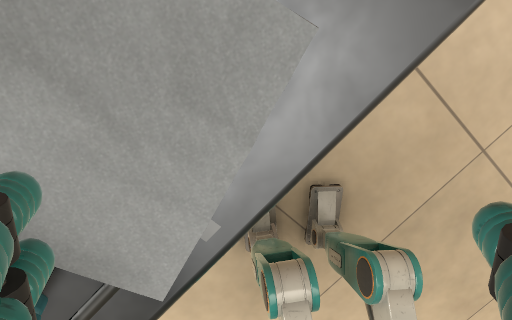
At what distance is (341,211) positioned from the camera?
1.234m

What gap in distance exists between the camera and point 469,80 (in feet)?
3.705

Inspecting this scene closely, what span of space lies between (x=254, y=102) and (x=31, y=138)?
13.5cm

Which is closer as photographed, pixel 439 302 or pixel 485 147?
pixel 485 147

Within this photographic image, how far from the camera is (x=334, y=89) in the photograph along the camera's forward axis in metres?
0.259

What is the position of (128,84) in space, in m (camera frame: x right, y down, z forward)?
(-0.074, -0.044, 0.234)

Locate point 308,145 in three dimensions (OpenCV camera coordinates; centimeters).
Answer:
(3.5, -1.0, 27.1)

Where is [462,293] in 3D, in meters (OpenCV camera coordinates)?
(0.746, 0.482, 1.448)

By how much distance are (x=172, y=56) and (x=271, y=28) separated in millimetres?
60

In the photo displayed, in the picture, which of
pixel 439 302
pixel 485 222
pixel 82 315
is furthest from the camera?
pixel 439 302

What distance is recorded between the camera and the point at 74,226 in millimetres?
264

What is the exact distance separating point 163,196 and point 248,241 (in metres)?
0.899

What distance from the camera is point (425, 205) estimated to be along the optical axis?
1.273 metres

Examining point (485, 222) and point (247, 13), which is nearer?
point (485, 222)

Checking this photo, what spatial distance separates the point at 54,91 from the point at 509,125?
1.316 m

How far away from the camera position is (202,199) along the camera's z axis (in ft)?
0.882

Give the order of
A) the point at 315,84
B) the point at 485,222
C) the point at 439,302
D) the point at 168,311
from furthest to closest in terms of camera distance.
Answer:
the point at 439,302
the point at 168,311
the point at 315,84
the point at 485,222

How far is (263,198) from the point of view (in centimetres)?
28.1

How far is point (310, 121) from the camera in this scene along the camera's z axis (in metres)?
0.264

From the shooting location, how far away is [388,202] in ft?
4.092

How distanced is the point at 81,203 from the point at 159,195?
0.162ft

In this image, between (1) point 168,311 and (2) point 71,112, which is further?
(1) point 168,311

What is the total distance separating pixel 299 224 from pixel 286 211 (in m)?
0.065
